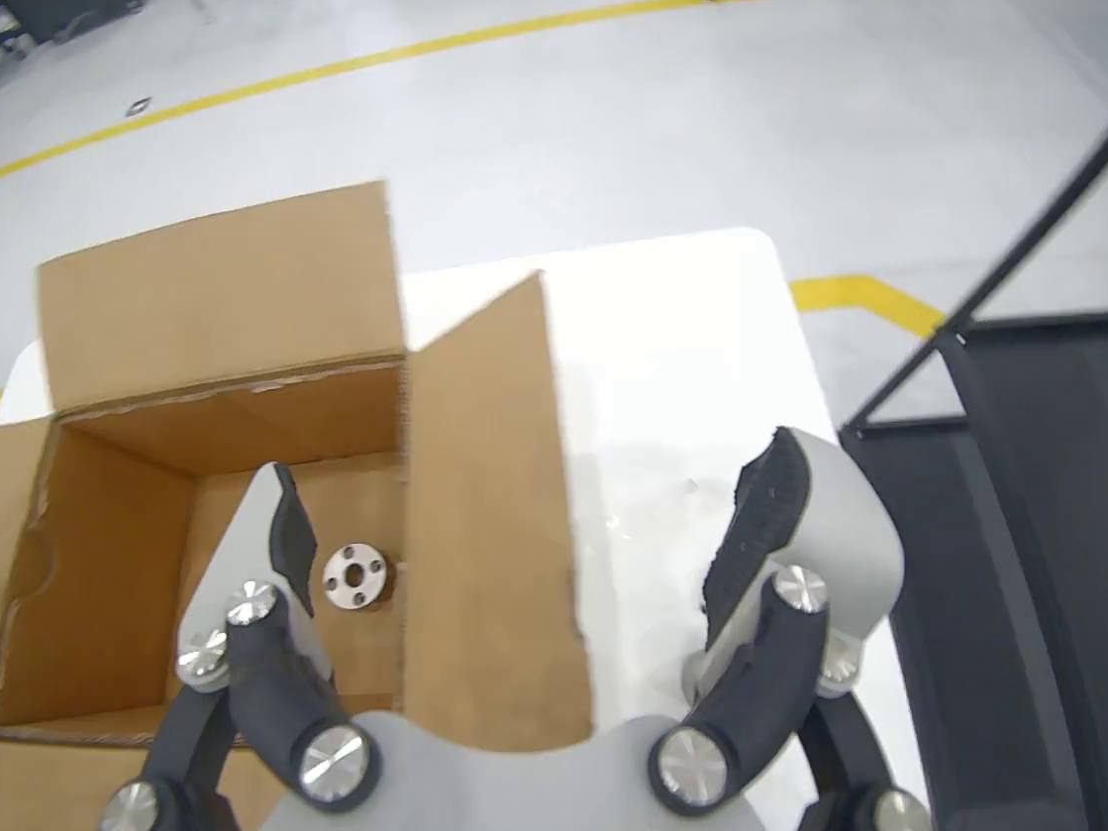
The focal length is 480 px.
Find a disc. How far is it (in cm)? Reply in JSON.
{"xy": [356, 577], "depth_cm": 41.6}
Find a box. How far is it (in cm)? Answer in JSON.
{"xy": [212, 351], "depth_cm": 33.3}
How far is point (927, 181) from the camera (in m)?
1.194
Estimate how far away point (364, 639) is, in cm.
40.9
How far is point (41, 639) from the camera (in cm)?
32.4
